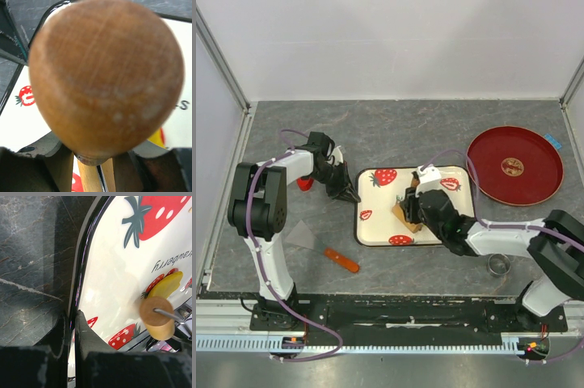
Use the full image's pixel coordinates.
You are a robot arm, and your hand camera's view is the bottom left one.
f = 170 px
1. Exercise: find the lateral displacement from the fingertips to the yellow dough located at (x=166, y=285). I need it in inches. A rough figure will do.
right 5 in
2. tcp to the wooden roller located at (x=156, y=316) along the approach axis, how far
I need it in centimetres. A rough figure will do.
4 cm
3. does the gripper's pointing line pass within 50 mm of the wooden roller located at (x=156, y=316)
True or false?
false
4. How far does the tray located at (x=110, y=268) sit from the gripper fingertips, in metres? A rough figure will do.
0.05 m
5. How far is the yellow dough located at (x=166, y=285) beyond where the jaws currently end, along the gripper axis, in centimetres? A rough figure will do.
9 cm
